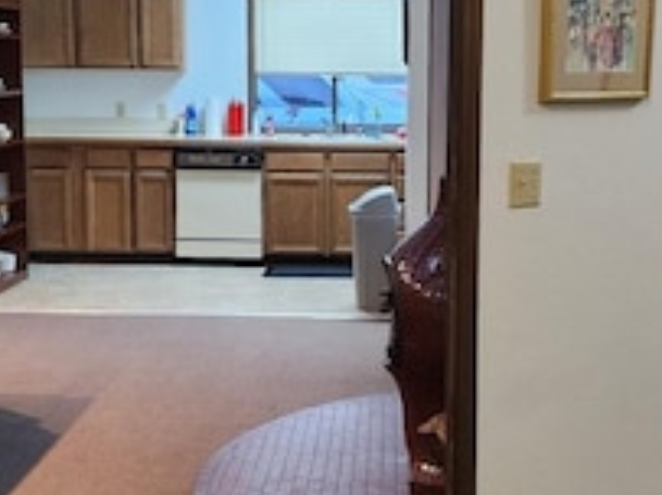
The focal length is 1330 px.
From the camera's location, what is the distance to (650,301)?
338 centimetres

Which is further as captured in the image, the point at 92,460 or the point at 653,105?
the point at 92,460

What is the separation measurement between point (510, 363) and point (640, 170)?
63 centimetres

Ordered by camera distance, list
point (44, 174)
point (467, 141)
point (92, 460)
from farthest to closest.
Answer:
point (44, 174) → point (92, 460) → point (467, 141)

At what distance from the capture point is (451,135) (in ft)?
9.56

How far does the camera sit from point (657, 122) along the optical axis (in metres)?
3.33

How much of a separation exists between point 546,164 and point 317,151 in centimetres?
587

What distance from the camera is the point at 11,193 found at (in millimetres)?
8707

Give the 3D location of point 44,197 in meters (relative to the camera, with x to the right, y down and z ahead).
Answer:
(-1.96, -0.34, 9.14)

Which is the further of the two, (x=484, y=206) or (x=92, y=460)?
(x=92, y=460)

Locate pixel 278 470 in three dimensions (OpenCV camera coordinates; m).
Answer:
(-0.18, 0.76, 4.48)

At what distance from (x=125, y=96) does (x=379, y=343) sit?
12.3ft

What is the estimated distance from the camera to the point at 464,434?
2.98 metres

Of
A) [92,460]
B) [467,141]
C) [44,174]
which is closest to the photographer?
[467,141]

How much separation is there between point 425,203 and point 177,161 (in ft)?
8.60

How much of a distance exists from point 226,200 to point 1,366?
125 inches

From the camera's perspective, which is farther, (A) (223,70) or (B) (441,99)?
(A) (223,70)

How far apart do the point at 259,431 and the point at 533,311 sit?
2099 millimetres

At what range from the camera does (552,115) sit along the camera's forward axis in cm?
305

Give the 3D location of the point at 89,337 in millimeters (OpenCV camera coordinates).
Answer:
(-1217, 454, 6720)

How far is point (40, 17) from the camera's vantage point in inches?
363

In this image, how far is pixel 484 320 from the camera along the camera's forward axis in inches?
117

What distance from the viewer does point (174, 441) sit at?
486 cm
